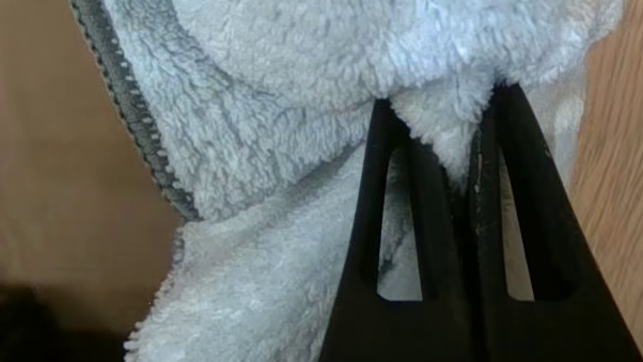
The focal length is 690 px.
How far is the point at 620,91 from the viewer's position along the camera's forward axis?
17.85 inches

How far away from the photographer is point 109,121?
19.49 inches

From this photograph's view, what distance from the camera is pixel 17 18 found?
46.0 centimetres

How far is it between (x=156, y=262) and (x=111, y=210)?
0.179 feet

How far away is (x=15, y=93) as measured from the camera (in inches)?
19.30

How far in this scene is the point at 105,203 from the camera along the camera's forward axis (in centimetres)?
53.5

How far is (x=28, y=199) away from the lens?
538 millimetres

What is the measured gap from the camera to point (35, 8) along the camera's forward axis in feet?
1.49

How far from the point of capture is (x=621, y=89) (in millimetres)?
452

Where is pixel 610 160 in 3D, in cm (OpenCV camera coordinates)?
(20.9, -1.5, 48.3)

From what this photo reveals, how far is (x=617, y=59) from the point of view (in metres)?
0.44

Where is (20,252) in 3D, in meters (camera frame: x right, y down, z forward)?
(-0.233, 0.053, 0.567)

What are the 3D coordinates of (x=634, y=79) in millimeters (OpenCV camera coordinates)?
(214, -70, 448)
